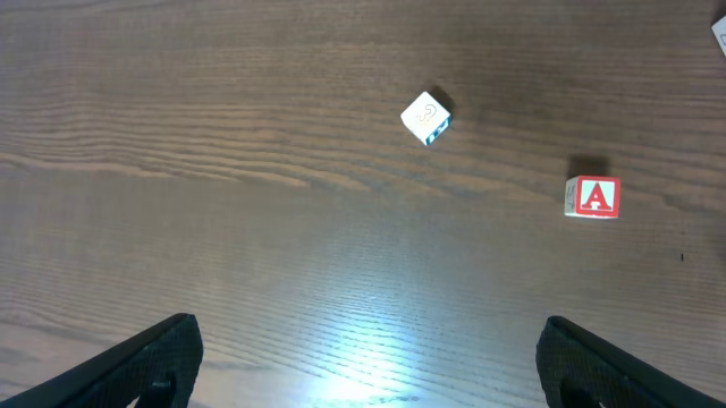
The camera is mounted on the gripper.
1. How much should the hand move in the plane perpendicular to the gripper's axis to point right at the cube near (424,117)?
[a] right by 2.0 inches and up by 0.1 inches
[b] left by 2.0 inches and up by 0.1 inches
[a] right by 2.0 inches and up by 0.1 inches
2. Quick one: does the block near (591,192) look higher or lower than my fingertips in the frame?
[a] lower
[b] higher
[b] higher
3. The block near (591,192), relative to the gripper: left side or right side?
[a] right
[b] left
[a] right
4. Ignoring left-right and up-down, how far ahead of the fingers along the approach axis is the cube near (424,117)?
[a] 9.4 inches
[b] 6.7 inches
[a] 9.4 inches
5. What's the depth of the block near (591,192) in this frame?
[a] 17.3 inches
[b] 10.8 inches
[b] 10.8 inches
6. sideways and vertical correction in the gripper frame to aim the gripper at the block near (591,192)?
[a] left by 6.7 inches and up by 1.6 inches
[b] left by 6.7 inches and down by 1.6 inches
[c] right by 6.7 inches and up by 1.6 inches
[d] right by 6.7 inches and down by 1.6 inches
[d] right by 6.7 inches and down by 1.6 inches
